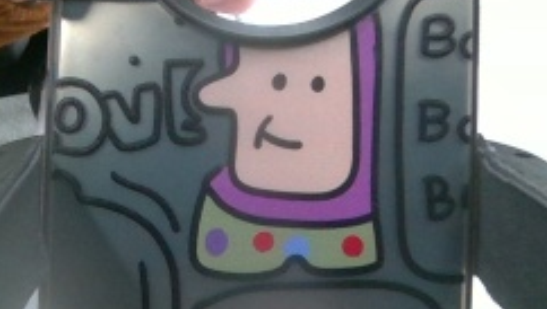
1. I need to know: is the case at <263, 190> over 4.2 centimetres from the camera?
Yep.
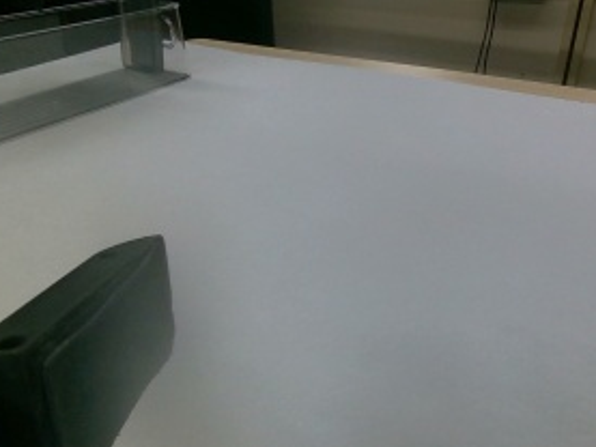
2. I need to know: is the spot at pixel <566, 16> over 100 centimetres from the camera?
Yep.
